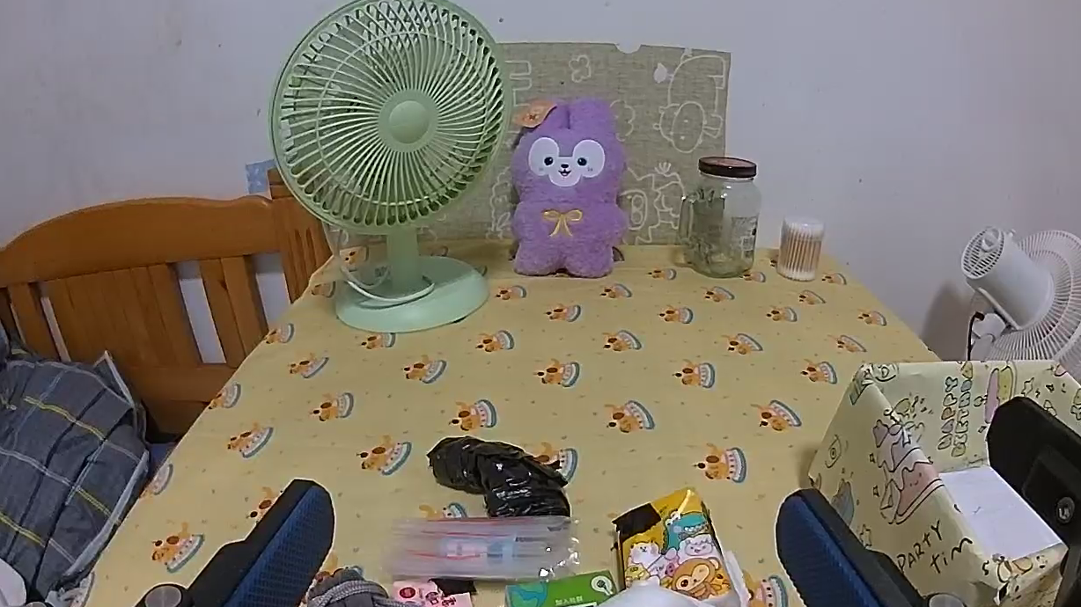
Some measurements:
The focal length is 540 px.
Q1. To widen the gap between the green fan and the purple plush, which way in the picture should the green fan be slid, right or left?
A1. left

Q2. Scanning the image column by column from left to right, which do you reach first, the green fan or the purple plush?
A2. the green fan

